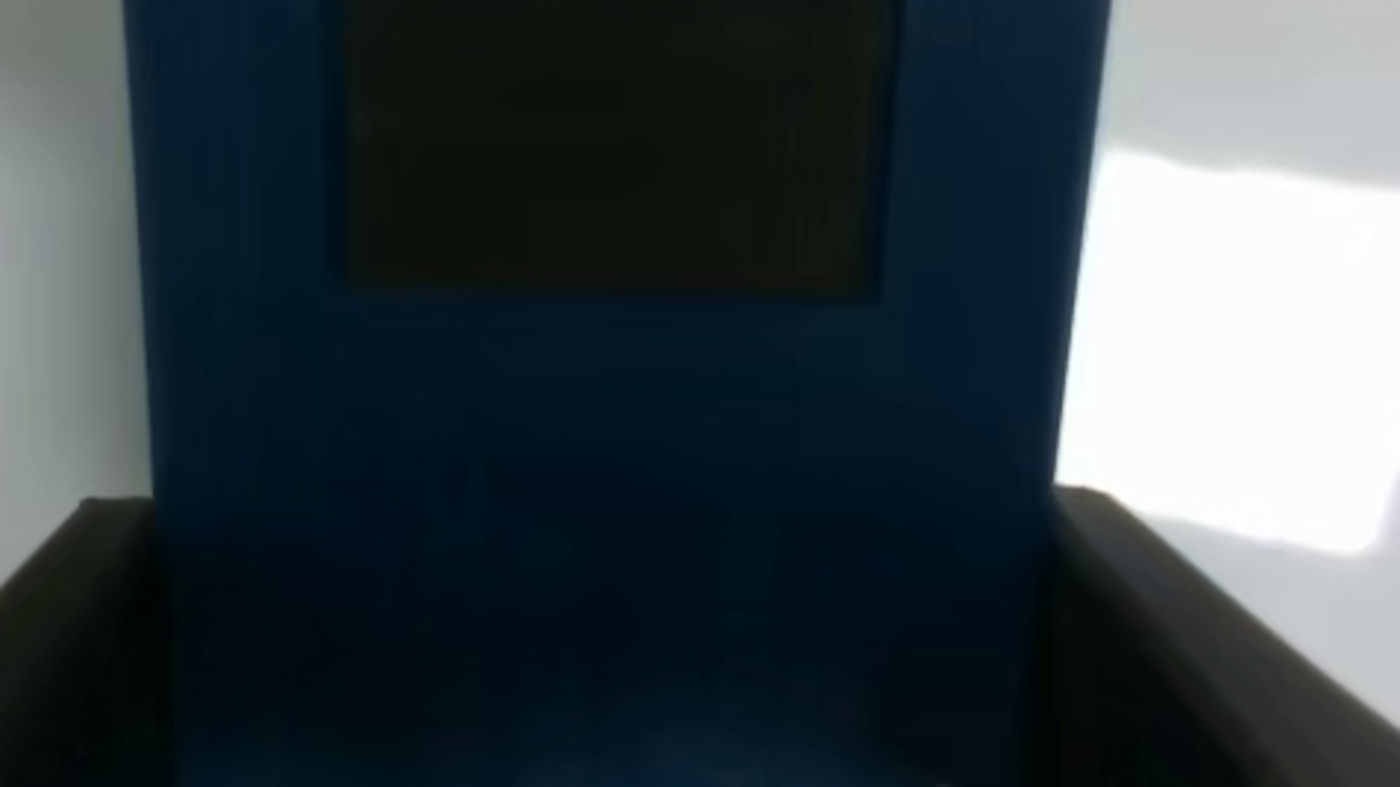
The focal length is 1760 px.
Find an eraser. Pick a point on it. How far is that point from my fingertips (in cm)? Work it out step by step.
Where the fingertips would meet: pixel (593, 685), depth ≈ 12.0 cm
Eraser: pixel (620, 397), depth ≈ 10.4 cm
Forward = object depth - fingertip depth = 10.4 - 12.0 = -1.6 cm
Right of the fingertips ≈ 0.1 cm
Down from the fingertips ≈ -2.1 cm
Total distance = √(forward² + right² + down²) = √((-1.6)² + 0.1² + (-2.1)²) = 2.6 cm
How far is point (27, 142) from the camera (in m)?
0.165
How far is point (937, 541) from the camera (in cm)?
10.6
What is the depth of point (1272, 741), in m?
0.087
